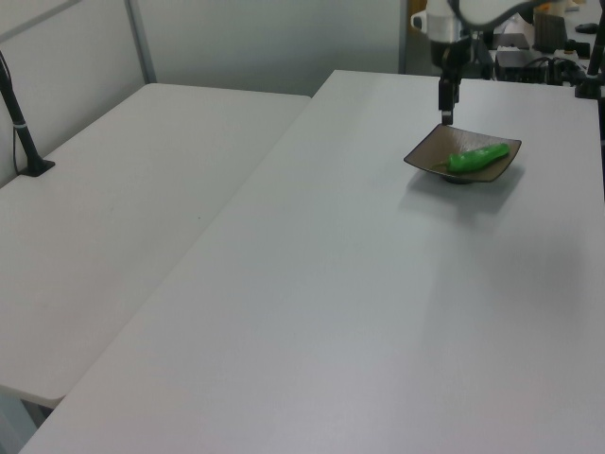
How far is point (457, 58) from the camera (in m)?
1.09
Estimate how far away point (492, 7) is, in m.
0.90
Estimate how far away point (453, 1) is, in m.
0.94
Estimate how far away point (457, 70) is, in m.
1.14
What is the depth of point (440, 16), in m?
1.04
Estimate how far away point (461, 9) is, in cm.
92.5
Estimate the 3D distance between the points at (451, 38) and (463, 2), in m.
0.14
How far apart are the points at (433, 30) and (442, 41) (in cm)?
2.6
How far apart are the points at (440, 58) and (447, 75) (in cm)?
3.6
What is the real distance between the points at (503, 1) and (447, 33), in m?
0.17
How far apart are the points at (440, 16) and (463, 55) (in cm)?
9.1
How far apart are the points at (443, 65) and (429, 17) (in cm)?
9.5
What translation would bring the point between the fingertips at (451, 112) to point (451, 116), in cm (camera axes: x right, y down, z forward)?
-1.2, 1.9, -4.8
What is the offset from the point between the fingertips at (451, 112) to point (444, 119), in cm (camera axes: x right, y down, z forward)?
-2.5, 2.5, -4.7
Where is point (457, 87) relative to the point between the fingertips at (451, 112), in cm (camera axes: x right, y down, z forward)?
-0.8, -3.3, -7.5
